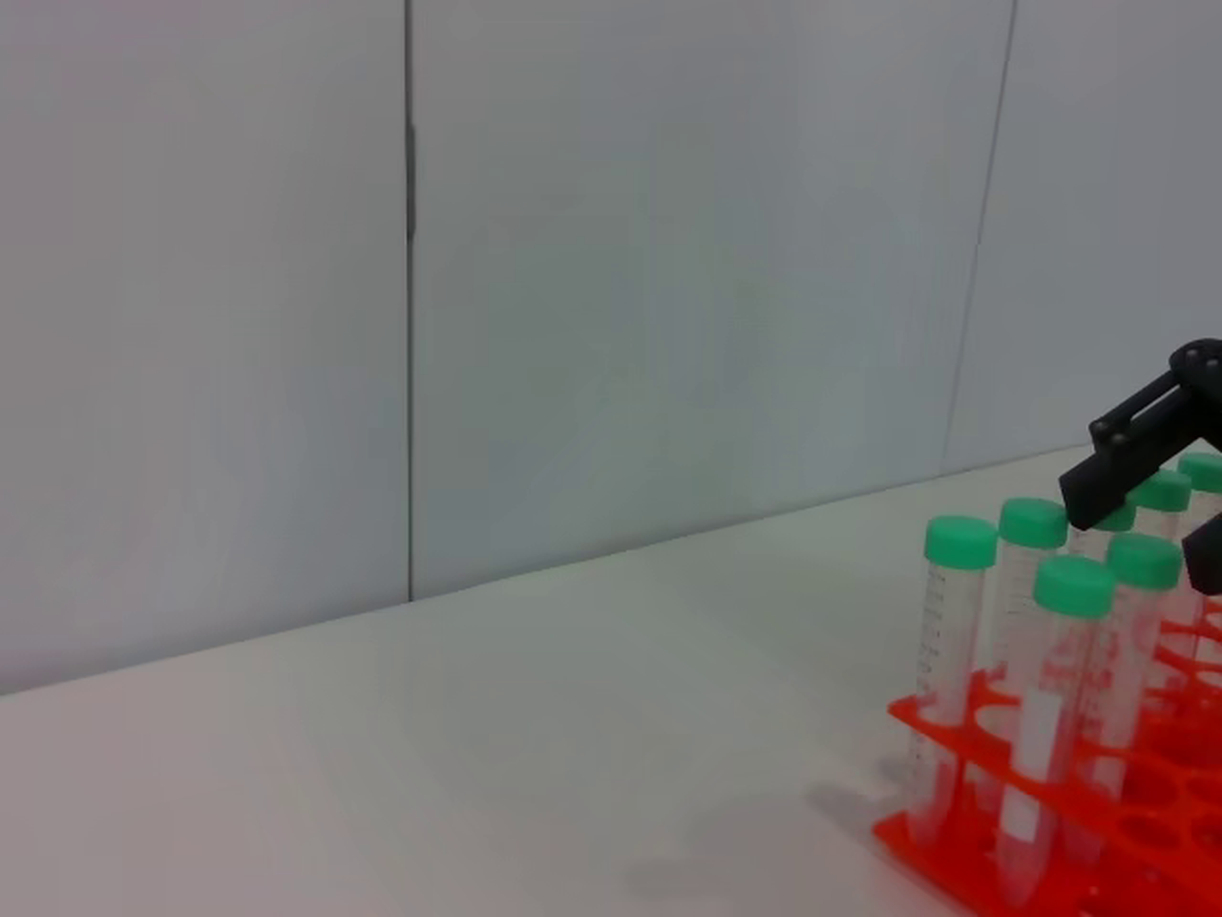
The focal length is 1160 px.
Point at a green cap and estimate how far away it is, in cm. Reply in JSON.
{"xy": [961, 543], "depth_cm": 34.9}
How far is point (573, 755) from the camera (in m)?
0.439
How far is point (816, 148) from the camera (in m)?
0.621
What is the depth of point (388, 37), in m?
0.473
